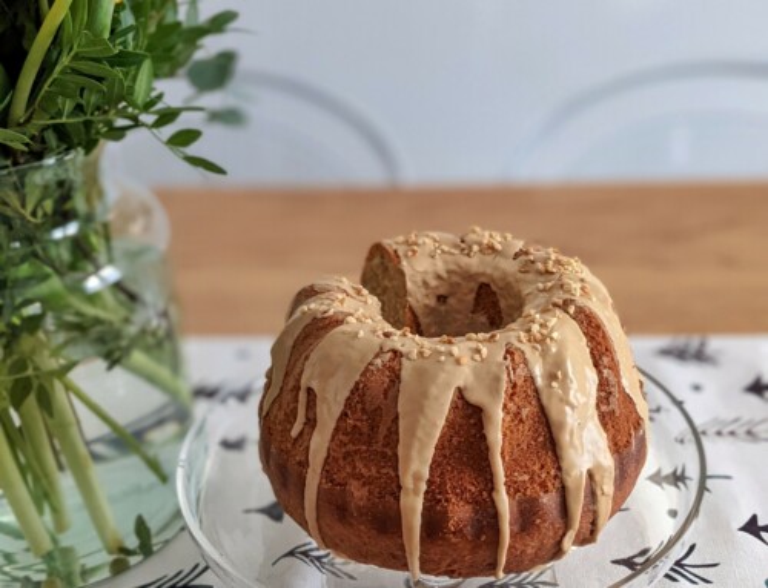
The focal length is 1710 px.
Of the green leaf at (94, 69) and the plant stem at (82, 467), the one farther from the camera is the plant stem.
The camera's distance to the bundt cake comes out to 925 mm.
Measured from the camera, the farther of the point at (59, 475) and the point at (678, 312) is the point at (678, 312).
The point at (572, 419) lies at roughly 929 mm from the camera.
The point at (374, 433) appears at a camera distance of 935 mm.
